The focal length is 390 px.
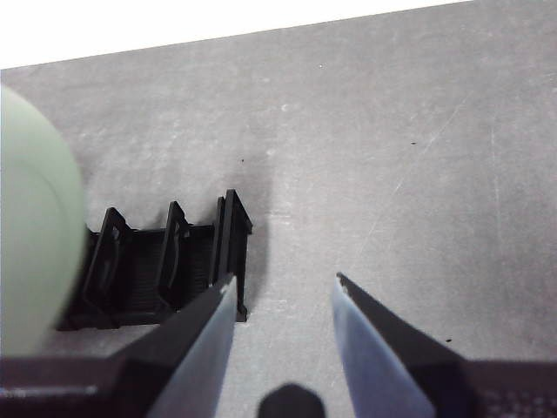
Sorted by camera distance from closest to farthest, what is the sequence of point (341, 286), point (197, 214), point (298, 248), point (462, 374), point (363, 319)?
point (462, 374)
point (363, 319)
point (341, 286)
point (298, 248)
point (197, 214)

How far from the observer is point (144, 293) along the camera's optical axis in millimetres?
437

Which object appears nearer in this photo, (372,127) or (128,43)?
(372,127)

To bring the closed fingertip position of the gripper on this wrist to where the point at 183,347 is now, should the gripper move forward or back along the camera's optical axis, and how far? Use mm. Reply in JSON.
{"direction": "back", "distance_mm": 41}

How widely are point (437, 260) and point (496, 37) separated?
37.3cm

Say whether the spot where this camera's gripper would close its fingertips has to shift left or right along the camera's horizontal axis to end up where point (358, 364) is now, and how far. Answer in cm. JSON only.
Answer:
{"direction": "right", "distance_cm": 1.8}

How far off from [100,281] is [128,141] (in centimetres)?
25.7

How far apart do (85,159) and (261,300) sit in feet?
1.173

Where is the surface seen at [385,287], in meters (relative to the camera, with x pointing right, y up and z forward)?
(0.102, -0.082, 0.404)

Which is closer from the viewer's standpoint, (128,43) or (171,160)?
(171,160)

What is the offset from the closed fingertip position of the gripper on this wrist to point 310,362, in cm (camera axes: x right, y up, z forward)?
(2.3, -11.9, 25.5)

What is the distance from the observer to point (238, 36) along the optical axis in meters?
0.683

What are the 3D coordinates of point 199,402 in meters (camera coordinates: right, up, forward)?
(-0.020, -0.045, 0.091)

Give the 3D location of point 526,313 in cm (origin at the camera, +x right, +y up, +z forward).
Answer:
(22.5, -9.8, 36.8)

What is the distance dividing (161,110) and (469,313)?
50.6 centimetres

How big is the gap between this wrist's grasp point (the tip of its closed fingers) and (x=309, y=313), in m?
0.293

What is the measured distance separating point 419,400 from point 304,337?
337mm

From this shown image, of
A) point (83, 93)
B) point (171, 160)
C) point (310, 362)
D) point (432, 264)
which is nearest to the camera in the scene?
point (310, 362)

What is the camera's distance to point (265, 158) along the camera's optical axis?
0.527 m

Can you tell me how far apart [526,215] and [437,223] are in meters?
0.090

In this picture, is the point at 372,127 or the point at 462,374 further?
the point at 372,127

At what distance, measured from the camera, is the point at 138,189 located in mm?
535

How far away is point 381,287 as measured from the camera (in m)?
0.405

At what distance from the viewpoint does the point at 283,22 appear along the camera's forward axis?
67.1 centimetres

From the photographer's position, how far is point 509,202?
0.430 meters

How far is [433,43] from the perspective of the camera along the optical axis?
0.588m

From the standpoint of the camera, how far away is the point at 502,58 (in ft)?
1.796
